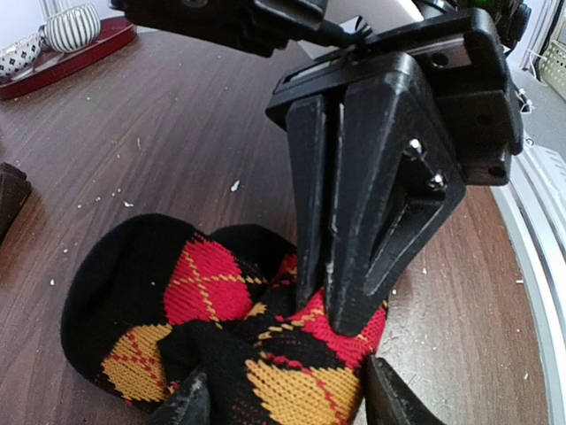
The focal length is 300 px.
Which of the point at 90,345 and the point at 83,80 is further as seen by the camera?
the point at 83,80

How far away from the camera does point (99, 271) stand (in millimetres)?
101

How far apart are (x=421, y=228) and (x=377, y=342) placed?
44mm

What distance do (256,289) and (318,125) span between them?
0.07 meters

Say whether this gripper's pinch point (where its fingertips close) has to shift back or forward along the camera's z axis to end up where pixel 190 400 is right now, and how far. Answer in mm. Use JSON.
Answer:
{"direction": "back", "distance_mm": 29}

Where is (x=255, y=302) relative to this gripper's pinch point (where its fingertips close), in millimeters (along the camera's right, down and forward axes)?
(-15, -20, 22)

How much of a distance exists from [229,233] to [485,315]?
0.14m

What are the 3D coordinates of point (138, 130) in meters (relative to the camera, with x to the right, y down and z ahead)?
(-0.124, -0.073, 0.212)

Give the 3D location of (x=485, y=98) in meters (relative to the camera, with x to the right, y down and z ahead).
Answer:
(0.060, -0.038, 0.073)

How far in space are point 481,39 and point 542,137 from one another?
0.30 meters

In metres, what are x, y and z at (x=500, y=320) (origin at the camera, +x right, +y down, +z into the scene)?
(0.111, 0.053, 0.126)

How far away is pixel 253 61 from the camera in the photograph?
299mm

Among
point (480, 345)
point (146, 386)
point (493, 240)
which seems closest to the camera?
point (146, 386)

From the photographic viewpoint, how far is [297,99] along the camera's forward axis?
108 mm

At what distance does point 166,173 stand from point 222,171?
0.04 metres

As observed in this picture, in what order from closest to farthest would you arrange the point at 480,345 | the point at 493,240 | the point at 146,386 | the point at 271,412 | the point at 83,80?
the point at 271,412 < the point at 146,386 < the point at 480,345 < the point at 493,240 < the point at 83,80

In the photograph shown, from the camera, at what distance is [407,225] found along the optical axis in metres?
0.10

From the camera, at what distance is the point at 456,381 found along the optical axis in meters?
0.11

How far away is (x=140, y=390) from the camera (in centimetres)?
8.8

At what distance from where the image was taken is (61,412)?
0.09 meters

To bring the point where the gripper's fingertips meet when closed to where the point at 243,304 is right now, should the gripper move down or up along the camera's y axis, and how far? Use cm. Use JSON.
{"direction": "up", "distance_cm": 2.0}

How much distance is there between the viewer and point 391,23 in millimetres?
81

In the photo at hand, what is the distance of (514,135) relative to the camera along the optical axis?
0.08 m

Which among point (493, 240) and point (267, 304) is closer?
point (267, 304)

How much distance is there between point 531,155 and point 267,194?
258 mm

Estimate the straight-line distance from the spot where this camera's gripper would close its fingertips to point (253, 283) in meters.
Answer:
0.04

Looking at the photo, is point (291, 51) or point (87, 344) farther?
point (291, 51)
